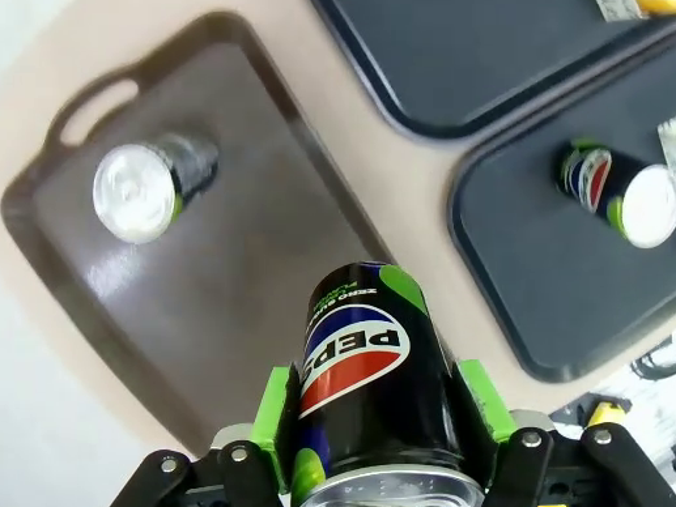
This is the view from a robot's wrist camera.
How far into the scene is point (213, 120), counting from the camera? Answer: 13.7 in.
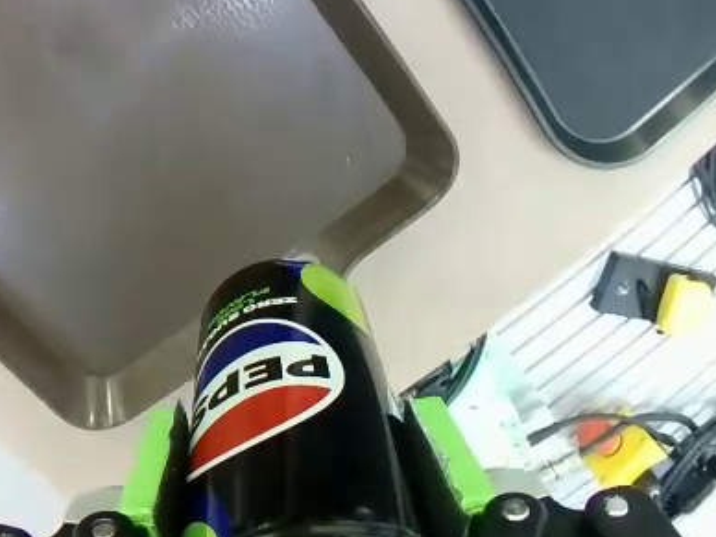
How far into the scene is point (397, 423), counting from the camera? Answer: 5.3 in.
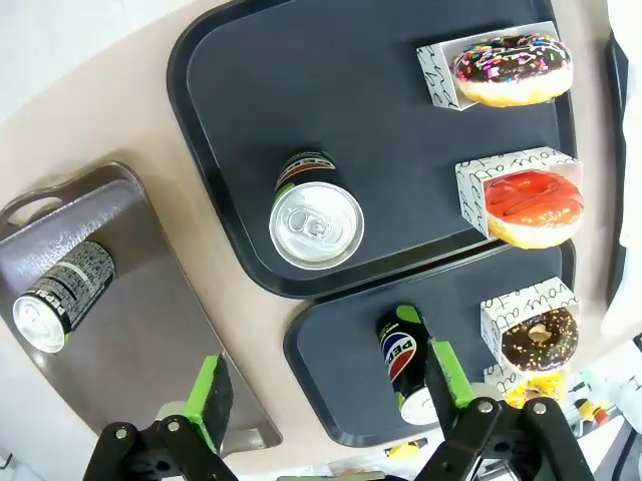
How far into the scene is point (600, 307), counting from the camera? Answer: 16.0 in.
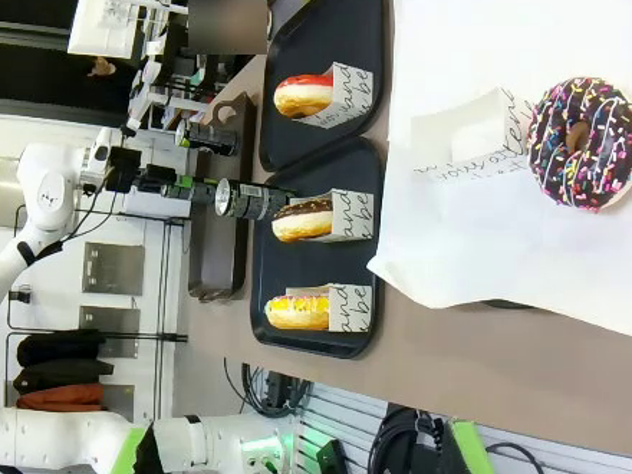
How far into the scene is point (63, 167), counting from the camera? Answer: 34.9 in.
